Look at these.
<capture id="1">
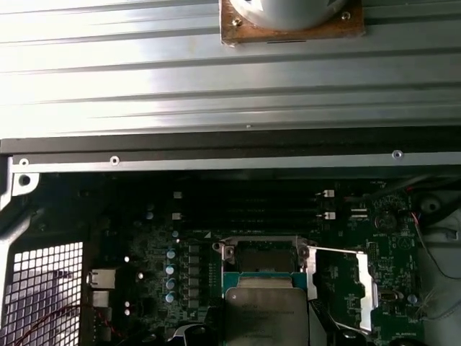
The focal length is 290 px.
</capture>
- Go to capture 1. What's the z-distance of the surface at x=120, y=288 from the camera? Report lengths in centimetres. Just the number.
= 26.9
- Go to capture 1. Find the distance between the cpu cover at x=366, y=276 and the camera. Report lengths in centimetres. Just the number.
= 21.5
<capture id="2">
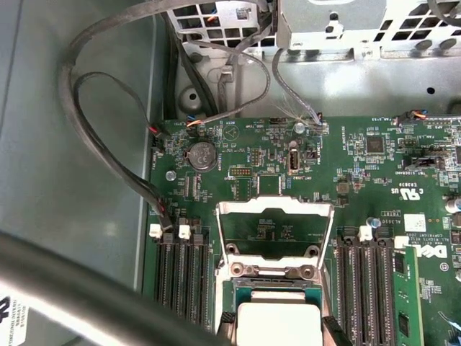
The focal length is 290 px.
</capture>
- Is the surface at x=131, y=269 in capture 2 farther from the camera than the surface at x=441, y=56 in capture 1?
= No.
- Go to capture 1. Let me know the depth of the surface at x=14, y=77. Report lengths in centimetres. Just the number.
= 35.1
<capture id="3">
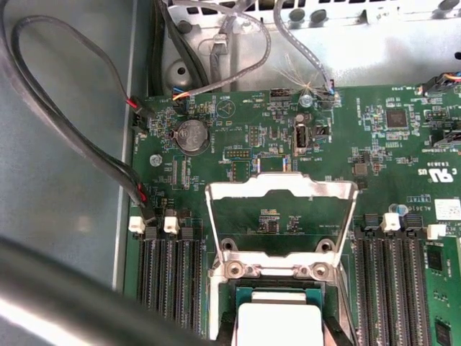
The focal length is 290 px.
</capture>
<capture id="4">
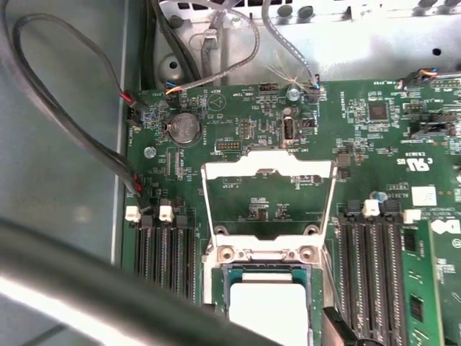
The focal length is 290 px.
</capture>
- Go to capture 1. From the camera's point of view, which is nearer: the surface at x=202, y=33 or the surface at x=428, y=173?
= surface at x=428, y=173
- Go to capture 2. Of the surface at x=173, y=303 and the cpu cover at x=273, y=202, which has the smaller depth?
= cpu cover at x=273, y=202
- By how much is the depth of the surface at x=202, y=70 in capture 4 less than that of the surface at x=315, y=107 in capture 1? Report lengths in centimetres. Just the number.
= 10.4
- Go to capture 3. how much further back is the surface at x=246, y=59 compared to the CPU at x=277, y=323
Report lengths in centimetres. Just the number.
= 5.8
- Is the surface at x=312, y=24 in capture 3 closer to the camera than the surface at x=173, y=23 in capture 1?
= Yes.
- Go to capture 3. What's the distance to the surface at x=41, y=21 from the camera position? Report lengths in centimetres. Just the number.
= 10.7
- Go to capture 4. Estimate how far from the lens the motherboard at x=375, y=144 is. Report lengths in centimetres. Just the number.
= 17.4
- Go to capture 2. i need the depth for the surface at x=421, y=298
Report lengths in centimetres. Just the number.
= 18.0
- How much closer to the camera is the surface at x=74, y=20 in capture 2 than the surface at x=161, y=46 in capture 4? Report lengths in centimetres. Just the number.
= 8.3
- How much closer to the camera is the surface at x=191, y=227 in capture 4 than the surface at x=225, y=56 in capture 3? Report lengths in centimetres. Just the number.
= 3.5
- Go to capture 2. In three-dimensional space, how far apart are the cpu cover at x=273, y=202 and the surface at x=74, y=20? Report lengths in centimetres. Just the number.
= 12.9
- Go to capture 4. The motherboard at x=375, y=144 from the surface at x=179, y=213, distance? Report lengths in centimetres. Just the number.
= 12.7
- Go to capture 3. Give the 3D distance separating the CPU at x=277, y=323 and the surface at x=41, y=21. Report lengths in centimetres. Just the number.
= 16.9
